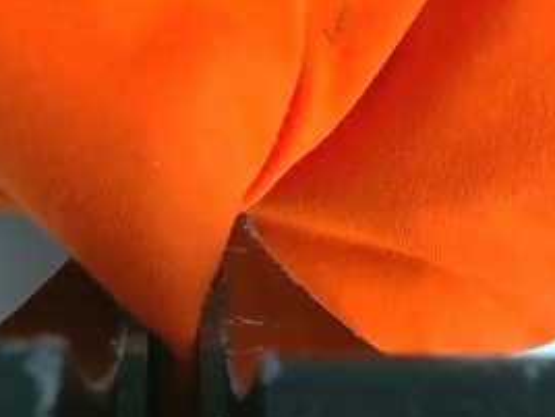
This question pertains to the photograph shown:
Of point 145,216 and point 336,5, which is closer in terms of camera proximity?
point 145,216

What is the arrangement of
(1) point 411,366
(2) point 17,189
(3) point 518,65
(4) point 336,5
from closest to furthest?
(1) point 411,366 < (2) point 17,189 < (4) point 336,5 < (3) point 518,65

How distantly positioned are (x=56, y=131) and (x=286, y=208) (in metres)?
0.062

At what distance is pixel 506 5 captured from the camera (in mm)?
158

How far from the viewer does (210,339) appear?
81 mm

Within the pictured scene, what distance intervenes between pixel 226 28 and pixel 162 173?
2.6cm

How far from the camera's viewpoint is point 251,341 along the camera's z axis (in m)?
0.081

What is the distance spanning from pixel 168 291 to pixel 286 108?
38 mm

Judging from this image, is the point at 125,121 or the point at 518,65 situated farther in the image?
the point at 518,65

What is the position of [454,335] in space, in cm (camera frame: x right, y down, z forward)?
(3.7, 2.6, 18.0)

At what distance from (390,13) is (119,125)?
6.0cm

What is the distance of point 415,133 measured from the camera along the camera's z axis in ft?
0.499

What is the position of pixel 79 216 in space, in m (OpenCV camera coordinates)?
(-0.022, 0.001, 0.090)

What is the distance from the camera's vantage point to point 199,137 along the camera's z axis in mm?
99

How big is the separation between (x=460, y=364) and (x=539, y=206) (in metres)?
0.139

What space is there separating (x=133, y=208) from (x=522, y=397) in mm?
62

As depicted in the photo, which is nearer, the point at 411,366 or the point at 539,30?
the point at 411,366

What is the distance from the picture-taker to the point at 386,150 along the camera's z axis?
0.495ft

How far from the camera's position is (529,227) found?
169mm

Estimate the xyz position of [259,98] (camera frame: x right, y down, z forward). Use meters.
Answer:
(-0.003, -0.015, 0.111)

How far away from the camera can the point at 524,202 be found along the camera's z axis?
16.5cm

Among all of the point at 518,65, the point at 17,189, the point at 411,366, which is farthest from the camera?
the point at 518,65

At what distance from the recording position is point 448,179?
0.155 metres
